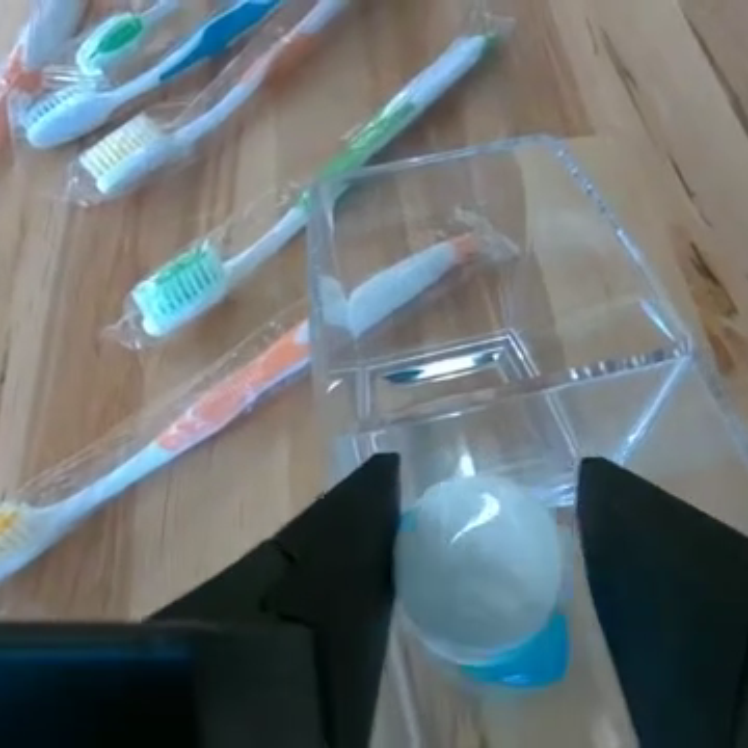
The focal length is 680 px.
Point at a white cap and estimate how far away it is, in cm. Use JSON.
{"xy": [474, 535], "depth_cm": 8.6}
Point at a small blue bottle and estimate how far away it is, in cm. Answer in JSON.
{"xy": [483, 593], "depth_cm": 8.4}
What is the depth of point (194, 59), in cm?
27.1
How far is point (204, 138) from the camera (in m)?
0.255
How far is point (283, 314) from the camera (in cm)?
21.7
